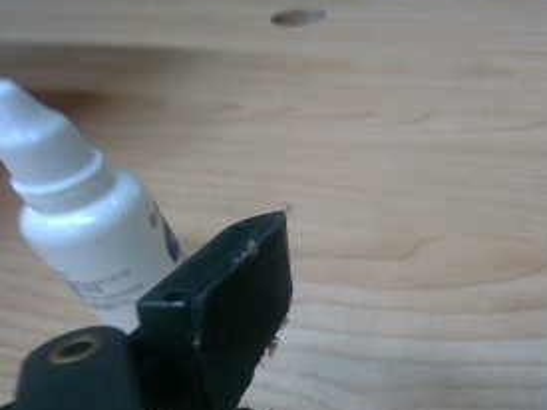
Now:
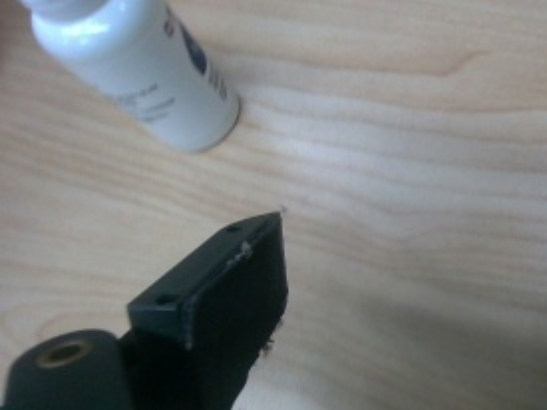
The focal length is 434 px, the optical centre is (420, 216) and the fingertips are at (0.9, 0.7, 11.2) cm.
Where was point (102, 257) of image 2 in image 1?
out of view
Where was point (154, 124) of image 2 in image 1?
[113, 311]
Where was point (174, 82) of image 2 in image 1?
[146, 268]
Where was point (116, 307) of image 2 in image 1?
out of view
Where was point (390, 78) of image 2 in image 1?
[353, 263]
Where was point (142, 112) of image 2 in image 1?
[104, 298]
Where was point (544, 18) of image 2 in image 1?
[482, 211]
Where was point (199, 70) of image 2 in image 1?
[172, 258]
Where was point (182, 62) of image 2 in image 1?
[158, 250]
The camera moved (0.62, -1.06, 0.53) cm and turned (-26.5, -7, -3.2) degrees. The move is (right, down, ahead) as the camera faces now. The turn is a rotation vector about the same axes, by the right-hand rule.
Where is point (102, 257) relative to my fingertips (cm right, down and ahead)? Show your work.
Same point in image 1: out of view, so can't triangulate
Depth by eye ≈ 14.0 cm
Right of the camera = (x - centre x) × depth / focal length = (102 - 420) × 14.0 / 434 = -10.3 cm
Down from the camera = (y - centre y) × depth / focal length = (257 - 216) × 14.0 / 434 = 1.3 cm
Offset = (right, down, depth) - fingertips = (-10.3, 1.3, 14.0) - (0.9, 0.7, 11.2) = (-11.2, 0.6, 2.8) cm
Would closing now pinch that exact spot? no
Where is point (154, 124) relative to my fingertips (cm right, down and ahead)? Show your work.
Same point in image 1: (113, 311)
Lens distortion: small
With the camera's turn undone = (113, 311) rotated by (26.5, 7, 3.2) degrees = (184, 92)
Shift in y = 92 - 124 = -32 px
Pixels from centre = 92 - 216 = -124 px
Depth = (focal length × move down - pixels from centre × move ahead) / shift = (434 × (-1.06) - (-124) × 0.53) / (-32) = (-460.04 - (-65.72)) / (-32) = -394.32 / (-32) = 12.3 cm
Right of the camera = (x - centre x) × depth / focal length = (154 - 420) × 12.3 / 434 = -7.5 cm
Down from the camera = (y - centre y) × depth / focal length = (124 - 216) × 12.3 / 434 = -2.6 cm
Offset = (right, down, depth) - fingertips = (-7.5, -2.6, 12.3) - (0.9, 0.7, 11.2) = (-8.4, -3.3, 1.1) cm
Would closing now pinch that exact spot? no
